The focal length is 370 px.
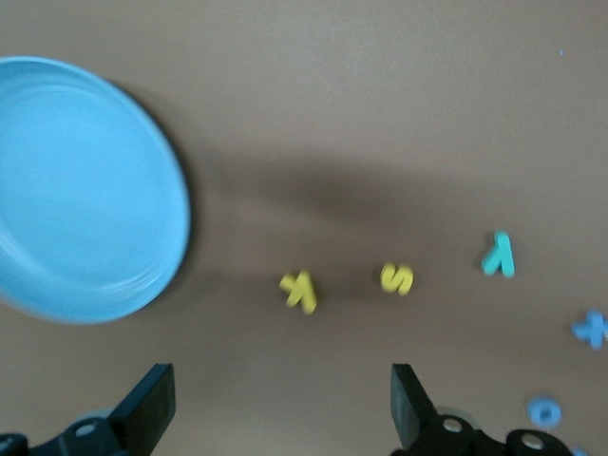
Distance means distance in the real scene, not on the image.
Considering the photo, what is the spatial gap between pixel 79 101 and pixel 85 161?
4.3 cm

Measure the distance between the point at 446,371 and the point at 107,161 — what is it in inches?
12.78

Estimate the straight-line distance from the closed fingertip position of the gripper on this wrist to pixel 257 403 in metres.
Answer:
0.206

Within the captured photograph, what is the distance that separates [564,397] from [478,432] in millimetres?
295

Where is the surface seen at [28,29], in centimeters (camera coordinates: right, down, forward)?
(-19.5, -14.2, 25.7)

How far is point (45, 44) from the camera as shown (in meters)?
0.259

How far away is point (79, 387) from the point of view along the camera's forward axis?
351 mm

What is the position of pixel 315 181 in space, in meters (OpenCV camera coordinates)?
(0.007, -0.038, 0.276)

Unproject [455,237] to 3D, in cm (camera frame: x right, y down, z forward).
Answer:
(11.4, 0.4, 28.3)

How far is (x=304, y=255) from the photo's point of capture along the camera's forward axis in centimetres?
29.5

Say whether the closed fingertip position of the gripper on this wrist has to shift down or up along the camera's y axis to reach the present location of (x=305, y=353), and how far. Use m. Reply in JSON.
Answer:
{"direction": "down", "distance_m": 0.045}

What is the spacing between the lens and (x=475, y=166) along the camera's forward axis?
0.265 m

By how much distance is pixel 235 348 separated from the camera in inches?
12.83

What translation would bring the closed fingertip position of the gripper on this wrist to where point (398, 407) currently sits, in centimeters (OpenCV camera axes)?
(4.4, 0.3, -2.8)

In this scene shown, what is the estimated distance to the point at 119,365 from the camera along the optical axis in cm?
34.0

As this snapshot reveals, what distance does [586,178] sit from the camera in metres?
0.262

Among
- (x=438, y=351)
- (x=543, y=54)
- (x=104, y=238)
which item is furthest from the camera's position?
(x=438, y=351)

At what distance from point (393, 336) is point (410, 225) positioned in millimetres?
99

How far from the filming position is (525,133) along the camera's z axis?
25.6 centimetres

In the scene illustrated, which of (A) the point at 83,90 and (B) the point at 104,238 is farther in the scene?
(B) the point at 104,238

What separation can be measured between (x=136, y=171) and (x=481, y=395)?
344mm

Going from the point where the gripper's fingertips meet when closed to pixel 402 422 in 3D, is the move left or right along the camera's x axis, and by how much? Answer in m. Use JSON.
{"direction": "right", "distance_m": 0.045}

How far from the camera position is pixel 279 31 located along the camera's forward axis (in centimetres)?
24.7

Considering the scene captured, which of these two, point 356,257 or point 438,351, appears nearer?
point 356,257

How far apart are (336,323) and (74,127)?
25.2cm

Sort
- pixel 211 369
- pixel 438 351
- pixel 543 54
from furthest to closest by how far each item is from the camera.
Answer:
1. pixel 211 369
2. pixel 438 351
3. pixel 543 54

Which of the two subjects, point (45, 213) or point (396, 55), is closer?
point (396, 55)
